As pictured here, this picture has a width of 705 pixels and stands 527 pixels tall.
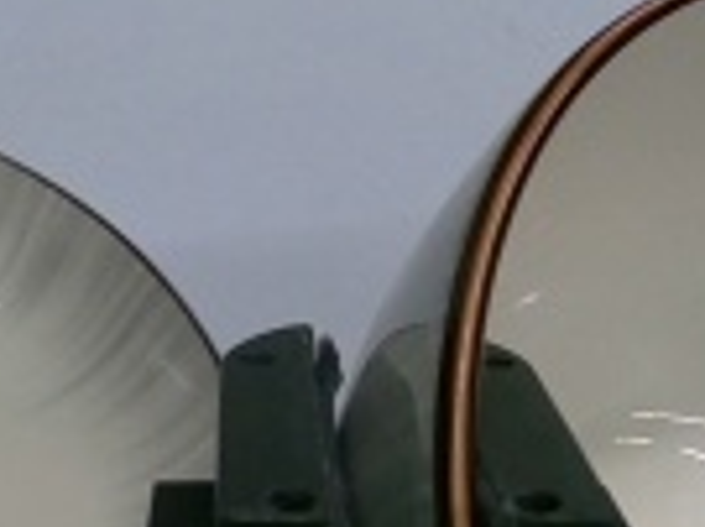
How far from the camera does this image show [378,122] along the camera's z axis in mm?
311

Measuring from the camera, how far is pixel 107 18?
310 millimetres

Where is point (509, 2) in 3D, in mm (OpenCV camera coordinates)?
(48, -82, 373)

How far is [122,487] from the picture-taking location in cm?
19.5

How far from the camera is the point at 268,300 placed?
25.4 centimetres

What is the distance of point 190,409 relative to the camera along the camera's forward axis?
0.642 feet

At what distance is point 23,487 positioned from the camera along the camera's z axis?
7.69 inches

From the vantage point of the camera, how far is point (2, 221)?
215 mm

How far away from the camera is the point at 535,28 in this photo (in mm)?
365

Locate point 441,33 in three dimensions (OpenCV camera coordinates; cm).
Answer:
(2.6, -6.8, 34.9)

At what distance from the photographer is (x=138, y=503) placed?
192mm
